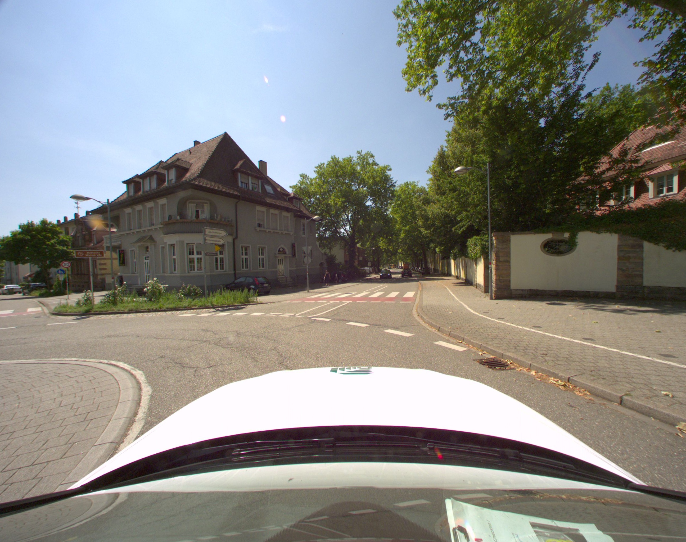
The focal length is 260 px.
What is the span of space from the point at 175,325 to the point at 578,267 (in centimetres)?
1487

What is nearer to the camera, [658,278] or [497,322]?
[497,322]

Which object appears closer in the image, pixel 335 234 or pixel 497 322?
pixel 497 322

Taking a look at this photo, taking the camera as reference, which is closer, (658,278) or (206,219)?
(658,278)

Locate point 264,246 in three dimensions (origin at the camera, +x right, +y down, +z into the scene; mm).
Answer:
(-8160, -2267, 25265)

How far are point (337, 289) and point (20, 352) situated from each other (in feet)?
57.6

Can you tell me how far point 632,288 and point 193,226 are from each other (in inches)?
948

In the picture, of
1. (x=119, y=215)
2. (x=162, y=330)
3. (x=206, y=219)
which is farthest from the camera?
(x=119, y=215)

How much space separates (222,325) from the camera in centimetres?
792

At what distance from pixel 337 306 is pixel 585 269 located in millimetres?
9803

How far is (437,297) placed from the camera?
12969 millimetres

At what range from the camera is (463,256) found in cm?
2411

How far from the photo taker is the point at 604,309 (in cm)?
765

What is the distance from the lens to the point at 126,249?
2445 cm

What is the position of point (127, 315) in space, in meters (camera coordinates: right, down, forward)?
(-9.27, 1.93, 10.79)

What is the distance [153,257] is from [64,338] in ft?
57.1

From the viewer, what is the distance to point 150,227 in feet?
71.4

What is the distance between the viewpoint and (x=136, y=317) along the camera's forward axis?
34.3 ft

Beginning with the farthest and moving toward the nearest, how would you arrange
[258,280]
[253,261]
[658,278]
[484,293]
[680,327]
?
[253,261]
[258,280]
[484,293]
[658,278]
[680,327]

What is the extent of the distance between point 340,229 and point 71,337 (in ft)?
120

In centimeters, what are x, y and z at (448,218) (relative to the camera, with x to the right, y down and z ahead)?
(730, -368, 1863)

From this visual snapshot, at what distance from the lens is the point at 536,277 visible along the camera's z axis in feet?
34.8

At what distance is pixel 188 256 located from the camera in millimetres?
19335
